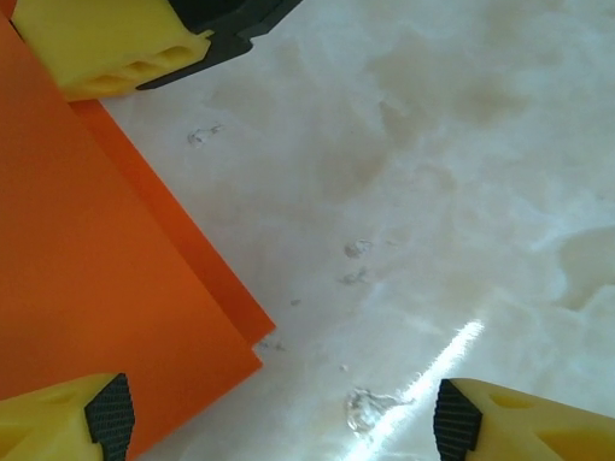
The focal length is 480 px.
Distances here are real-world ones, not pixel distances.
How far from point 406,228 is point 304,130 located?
55 mm

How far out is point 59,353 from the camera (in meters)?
0.13

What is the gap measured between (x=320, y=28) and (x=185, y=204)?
92 mm

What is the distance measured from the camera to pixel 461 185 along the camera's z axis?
193 mm

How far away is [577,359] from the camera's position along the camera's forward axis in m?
0.19

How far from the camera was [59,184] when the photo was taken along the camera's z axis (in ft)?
0.41

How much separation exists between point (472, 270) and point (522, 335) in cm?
3.1

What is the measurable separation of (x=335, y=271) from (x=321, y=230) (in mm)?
16

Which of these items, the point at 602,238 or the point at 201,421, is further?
the point at 602,238

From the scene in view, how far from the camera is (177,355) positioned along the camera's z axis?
123 mm

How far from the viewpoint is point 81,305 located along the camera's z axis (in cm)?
12.5

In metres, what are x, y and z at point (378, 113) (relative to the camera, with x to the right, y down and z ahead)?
(0.028, -0.047, 0.191)

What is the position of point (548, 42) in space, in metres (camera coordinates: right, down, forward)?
(0.108, -0.084, 0.216)

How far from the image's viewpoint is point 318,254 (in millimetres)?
176

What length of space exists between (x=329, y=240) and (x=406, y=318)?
41 millimetres

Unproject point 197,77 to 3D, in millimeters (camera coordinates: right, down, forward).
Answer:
(-42, -59, 179)

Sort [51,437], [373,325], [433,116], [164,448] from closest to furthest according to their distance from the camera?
[51,437]
[164,448]
[373,325]
[433,116]

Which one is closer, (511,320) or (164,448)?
(164,448)

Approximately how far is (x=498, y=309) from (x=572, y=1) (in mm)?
150

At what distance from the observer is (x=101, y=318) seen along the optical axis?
125 mm

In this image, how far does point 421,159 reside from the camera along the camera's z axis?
0.19m

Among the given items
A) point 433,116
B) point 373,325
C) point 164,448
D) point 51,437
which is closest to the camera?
point 51,437

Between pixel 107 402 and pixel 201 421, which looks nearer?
pixel 107 402
